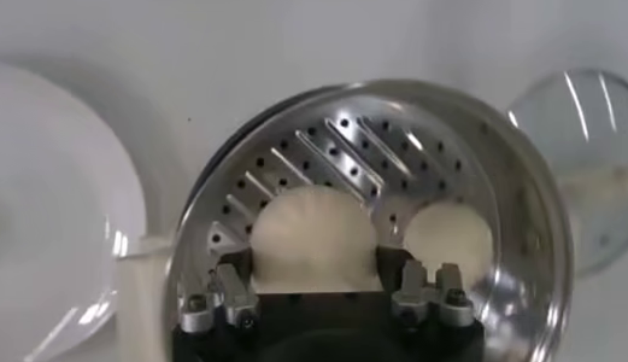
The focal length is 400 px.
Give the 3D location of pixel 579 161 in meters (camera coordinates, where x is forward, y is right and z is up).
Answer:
(0.547, 0.363, 0.027)

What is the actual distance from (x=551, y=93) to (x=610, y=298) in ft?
1.099

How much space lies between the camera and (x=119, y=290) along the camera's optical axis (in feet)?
0.860

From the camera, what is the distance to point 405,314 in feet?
0.483

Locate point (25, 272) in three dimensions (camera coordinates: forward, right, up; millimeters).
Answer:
(421, -312, -98)

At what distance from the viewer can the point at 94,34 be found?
1.313ft

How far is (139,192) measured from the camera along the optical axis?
41.0cm

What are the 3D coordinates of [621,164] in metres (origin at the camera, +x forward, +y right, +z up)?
(0.563, 0.433, 0.023)

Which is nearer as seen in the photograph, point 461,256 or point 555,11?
point 461,256

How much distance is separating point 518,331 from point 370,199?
0.166 m

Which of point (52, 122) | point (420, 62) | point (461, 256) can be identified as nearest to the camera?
point (461, 256)

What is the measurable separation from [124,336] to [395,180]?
237 millimetres

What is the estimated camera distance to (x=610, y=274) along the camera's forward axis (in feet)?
1.974

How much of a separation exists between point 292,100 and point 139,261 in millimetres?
152

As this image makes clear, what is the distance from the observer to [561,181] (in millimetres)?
507

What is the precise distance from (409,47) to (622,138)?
13.46 inches

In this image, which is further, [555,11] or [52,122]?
[555,11]

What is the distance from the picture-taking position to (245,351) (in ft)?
0.436

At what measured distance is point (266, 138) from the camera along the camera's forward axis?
309 mm

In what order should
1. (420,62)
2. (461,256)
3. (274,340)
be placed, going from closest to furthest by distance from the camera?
1. (274,340)
2. (461,256)
3. (420,62)

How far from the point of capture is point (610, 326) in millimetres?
620

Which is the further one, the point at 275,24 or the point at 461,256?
the point at 275,24

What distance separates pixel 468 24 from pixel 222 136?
32.8 cm
